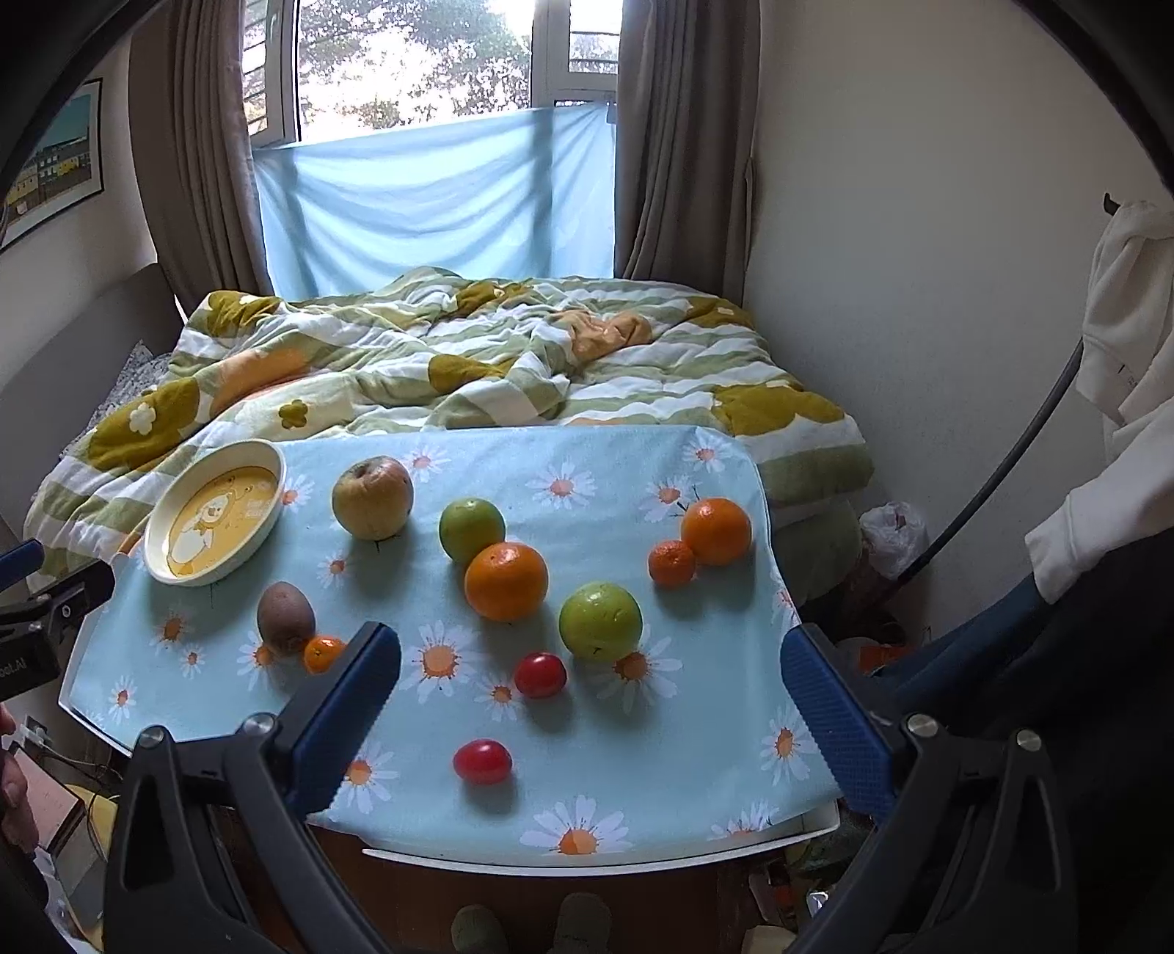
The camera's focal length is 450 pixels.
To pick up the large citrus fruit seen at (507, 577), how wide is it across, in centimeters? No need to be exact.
6
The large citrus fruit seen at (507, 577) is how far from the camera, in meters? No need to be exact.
0.30
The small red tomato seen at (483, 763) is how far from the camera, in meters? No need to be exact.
0.23
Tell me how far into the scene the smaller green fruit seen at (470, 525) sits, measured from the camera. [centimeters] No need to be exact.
34
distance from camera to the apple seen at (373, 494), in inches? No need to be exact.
13
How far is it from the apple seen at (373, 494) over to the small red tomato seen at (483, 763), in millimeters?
221
